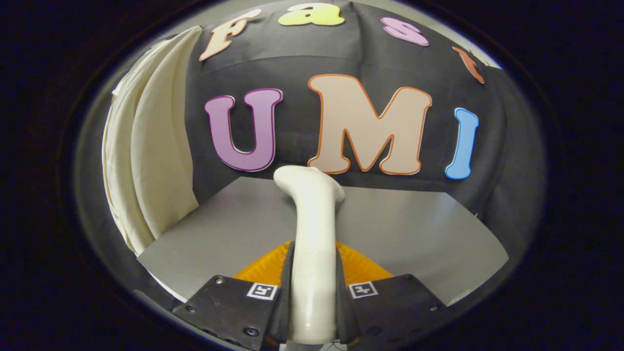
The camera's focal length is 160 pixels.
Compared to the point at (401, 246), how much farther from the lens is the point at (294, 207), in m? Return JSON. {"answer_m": 0.095}
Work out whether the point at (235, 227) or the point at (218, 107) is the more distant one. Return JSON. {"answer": "point at (218, 107)"}
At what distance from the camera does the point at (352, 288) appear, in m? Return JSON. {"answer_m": 0.064}
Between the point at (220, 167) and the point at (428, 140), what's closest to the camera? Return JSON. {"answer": "point at (428, 140)"}
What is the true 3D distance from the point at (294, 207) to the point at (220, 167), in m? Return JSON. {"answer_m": 0.385}
